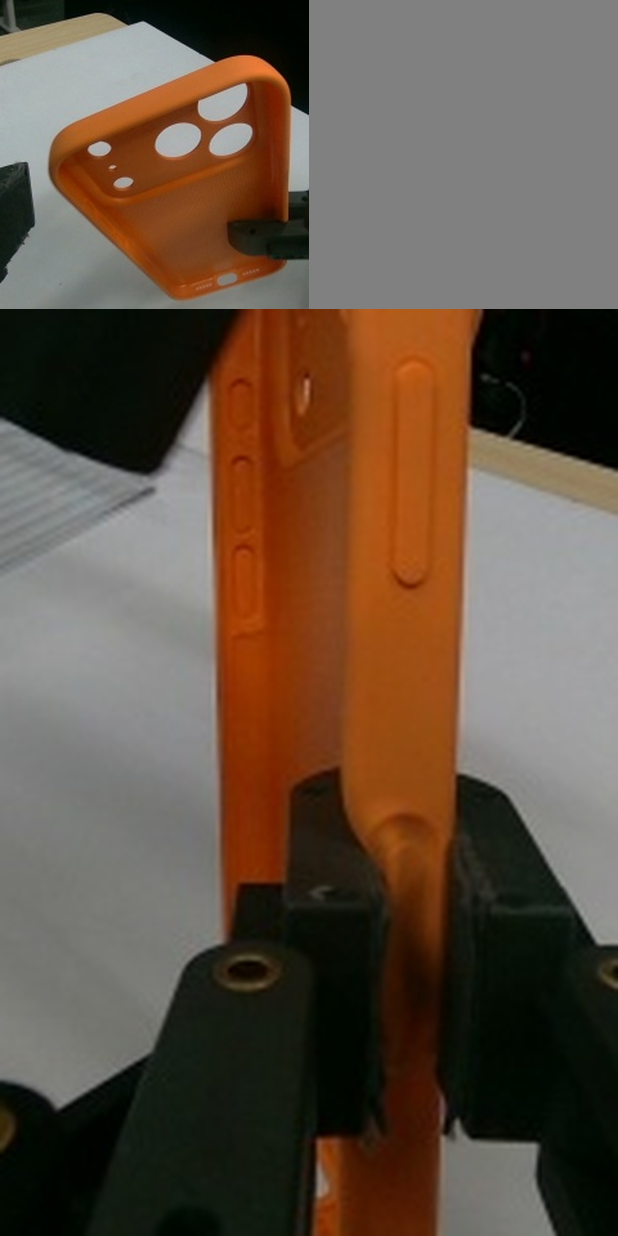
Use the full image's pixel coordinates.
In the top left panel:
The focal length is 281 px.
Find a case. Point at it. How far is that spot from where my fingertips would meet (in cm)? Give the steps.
Where the fingertips would meet: pixel (168, 173), depth: about 11.4 cm
Case: pixel (174, 193), depth: about 11.6 cm
Forward = object depth - fingertip depth = 11.6 - 11.4 = 0.2 cm
Right of the fingertips: about 0.3 cm
Down from the fingertips: about 0.9 cm
Straight-line distance = sqrt(forward^2 + right^2 + down^2) = sqrt(0.2^2 + 0.3^2 + 0.9^2) = 1.0 cm
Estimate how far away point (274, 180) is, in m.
0.117
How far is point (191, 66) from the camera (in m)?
0.430
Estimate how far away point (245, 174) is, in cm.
11.2
